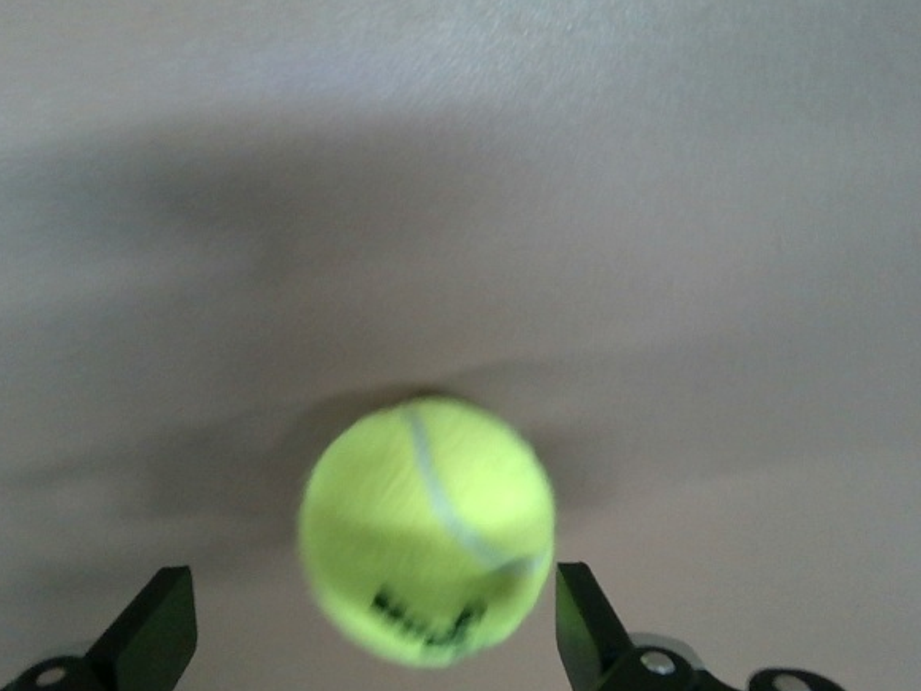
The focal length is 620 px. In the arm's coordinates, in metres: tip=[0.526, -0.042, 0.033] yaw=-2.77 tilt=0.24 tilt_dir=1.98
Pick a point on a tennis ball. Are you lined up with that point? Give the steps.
Tennis ball: at (429, 504)
Spot straight below the gripper: (376, 579)
Offset right in the picture ≈ 0.013 m
Offset up in the picture ≈ 0.036 m
Picture right, in the arm's axes = (cos(yaw), sin(yaw)) = (cos(-2.77), sin(-2.77)) = (-0.932, -0.363)
Picture up, in the arm's axes = (-sin(yaw), cos(yaw)) = (0.363, -0.932)
Move = offset right · picture right + offset up · picture up = 0.013 · (-0.932, -0.363) + 0.036 · (0.363, -0.932) = (0.001, -0.038) m
Goal = tip + move = (0.526, -0.042) + (0.001, -0.038) = (0.527, -0.080) m
Length of the move = √(0.001² + (-0.038)²) = 0.038 m
Lined up (within 0.02 m)? 0.038 ≥ 0.02, so no
